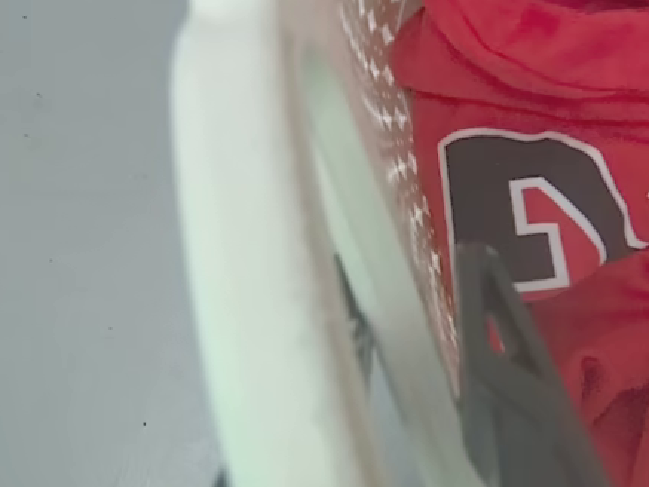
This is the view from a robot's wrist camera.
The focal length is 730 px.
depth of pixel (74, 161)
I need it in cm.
approx. 44 cm
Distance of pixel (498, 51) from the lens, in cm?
approx. 17 cm
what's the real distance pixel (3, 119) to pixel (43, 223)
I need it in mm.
approx. 65 mm
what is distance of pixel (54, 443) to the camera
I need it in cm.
approx. 46 cm
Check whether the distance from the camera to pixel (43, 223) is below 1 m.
yep
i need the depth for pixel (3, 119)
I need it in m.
approx. 0.45 m
